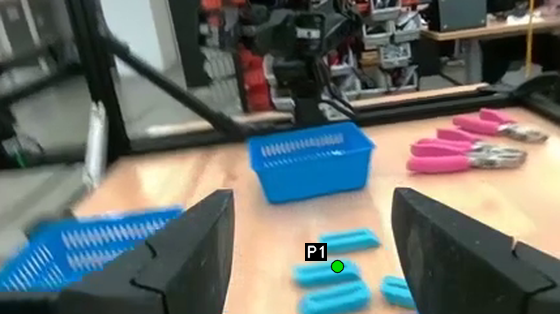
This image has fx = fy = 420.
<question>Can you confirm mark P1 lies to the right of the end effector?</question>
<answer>Yep</answer>
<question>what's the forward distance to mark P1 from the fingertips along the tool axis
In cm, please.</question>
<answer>Approximately 21.3 cm</answer>
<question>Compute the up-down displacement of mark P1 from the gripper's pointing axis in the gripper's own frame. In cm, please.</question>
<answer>Down by 18.7 cm</answer>
